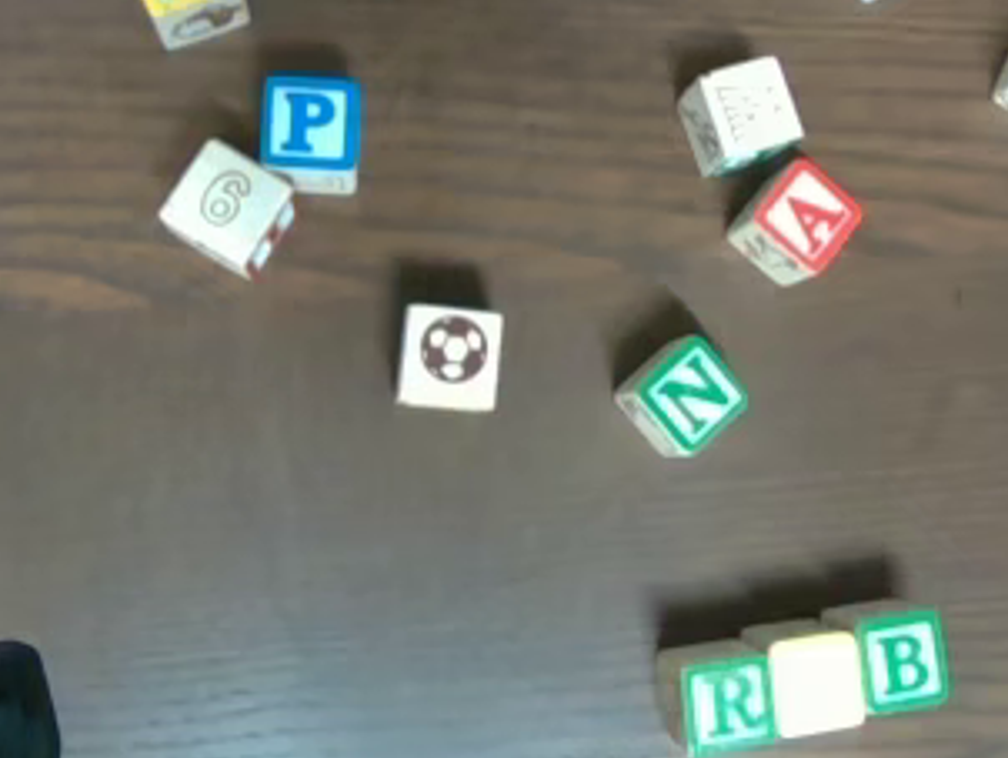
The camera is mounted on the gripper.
For a two-finger grasp, how wide is the red-lettered cube at [802, 218], in cm? Just the number.
3.6

How wide is the green-edged cube at [682, 395], so I know how far to open the claw, in cm? Just the number.
3.4

How far off is the green-edged cube at [682, 395] from whoever took this picture, in cm? Just the number.
35.3

